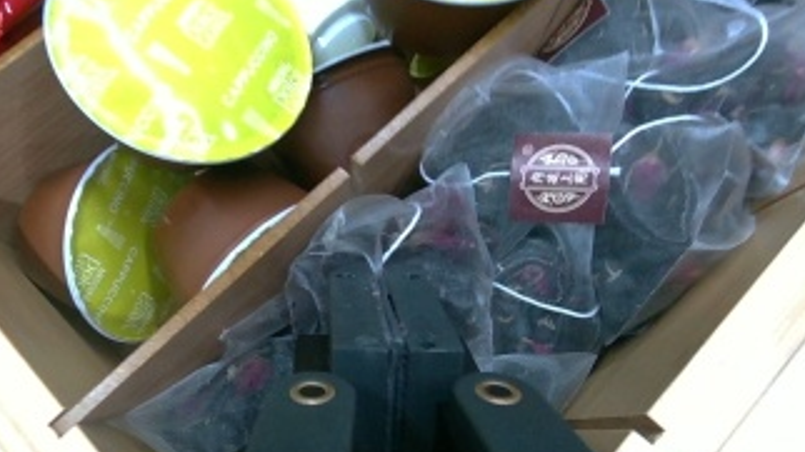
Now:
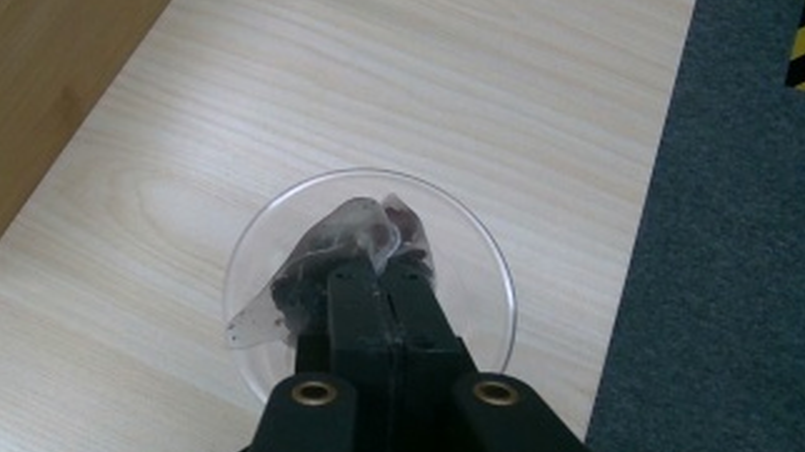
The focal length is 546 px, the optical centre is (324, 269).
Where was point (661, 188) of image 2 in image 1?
out of view
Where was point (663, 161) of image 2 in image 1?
out of view
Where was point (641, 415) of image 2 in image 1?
out of view
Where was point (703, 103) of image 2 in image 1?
out of view
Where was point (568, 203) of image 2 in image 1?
out of view
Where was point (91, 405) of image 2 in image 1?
out of view
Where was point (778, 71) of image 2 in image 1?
out of view
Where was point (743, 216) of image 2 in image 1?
out of view
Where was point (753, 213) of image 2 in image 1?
out of view
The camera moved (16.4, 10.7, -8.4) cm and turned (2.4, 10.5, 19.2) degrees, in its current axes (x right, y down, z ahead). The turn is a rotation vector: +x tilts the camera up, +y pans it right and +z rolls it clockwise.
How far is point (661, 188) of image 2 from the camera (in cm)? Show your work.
Match in image 1: out of view, so can't triangulate
Estimated depth ≈ 102.6 cm
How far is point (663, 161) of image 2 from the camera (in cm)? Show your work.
Match in image 1: out of view, so can't triangulate
Estimated depth ≈ 104.5 cm
